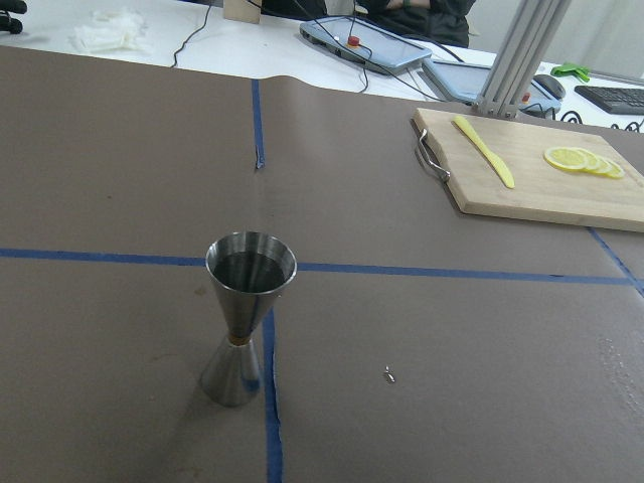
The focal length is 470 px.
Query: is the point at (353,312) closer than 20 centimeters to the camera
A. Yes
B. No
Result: B.
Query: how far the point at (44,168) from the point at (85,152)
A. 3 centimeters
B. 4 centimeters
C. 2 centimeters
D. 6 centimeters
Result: B.
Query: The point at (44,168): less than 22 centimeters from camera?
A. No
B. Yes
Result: A.
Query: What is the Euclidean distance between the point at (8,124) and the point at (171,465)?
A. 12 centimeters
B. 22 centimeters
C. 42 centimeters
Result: C.
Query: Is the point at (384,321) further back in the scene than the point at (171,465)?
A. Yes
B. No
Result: A.
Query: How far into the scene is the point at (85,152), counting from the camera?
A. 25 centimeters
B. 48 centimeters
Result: B.
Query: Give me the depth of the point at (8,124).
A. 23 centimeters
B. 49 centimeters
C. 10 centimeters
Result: B.
